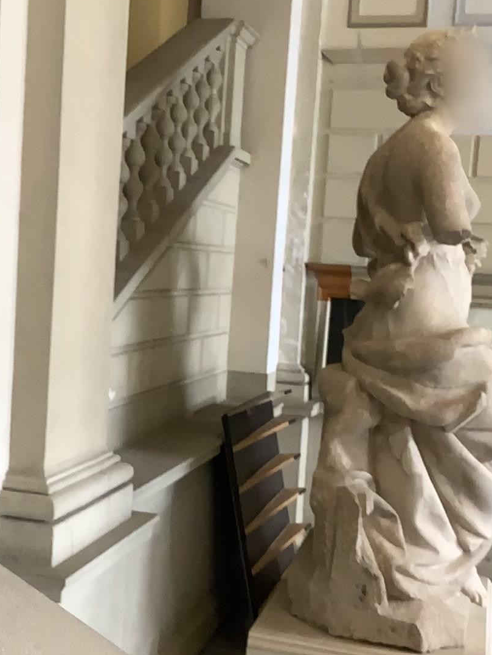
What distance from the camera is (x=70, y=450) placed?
3638 millimetres

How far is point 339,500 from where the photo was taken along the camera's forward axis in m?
4.94

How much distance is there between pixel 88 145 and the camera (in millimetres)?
3568

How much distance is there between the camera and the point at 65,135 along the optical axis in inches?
138

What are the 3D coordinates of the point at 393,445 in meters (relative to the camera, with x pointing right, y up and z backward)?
(0.74, -0.60, -4.94)

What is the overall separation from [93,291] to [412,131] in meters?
2.10

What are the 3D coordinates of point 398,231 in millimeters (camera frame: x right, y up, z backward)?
(772, 485, -4985)

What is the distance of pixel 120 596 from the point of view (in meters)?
3.80

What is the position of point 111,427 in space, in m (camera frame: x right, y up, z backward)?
(-0.56, -0.41, -4.03)

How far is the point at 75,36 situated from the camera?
3444 mm

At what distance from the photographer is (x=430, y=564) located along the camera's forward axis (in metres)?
4.91

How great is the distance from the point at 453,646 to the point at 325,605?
659 millimetres

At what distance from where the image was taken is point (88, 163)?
3584 mm

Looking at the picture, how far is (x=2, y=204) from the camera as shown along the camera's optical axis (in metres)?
3.27
